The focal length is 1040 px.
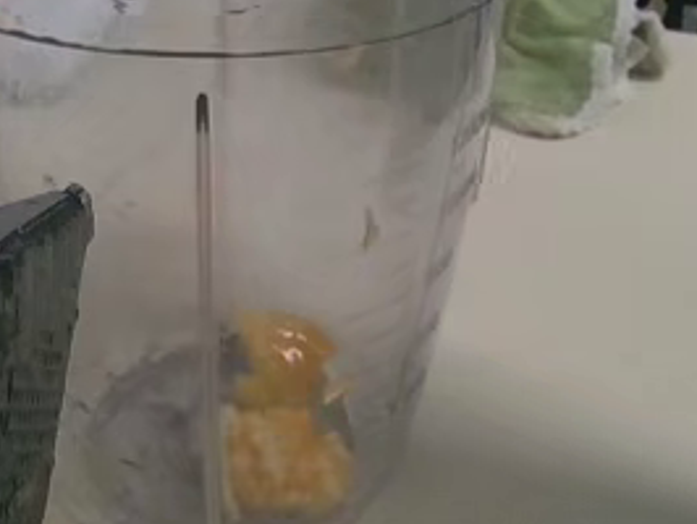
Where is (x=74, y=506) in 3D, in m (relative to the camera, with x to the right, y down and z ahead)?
(-0.064, 0.057, 0.246)

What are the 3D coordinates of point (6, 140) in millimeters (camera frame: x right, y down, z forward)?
(-61, -22, 182)

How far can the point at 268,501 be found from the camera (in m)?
0.243

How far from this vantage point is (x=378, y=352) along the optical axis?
241 mm

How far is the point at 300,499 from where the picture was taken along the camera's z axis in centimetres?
24.9

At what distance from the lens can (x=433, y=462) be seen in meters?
0.315

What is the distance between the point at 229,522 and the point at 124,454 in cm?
3.2

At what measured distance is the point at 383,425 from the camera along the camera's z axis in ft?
0.869

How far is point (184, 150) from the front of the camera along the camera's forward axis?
176 mm

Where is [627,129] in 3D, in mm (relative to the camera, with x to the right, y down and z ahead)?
(140, -67, 523)

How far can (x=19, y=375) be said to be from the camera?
0.079 m

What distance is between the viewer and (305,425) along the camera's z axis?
0.236 metres

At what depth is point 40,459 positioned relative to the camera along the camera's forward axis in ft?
0.277
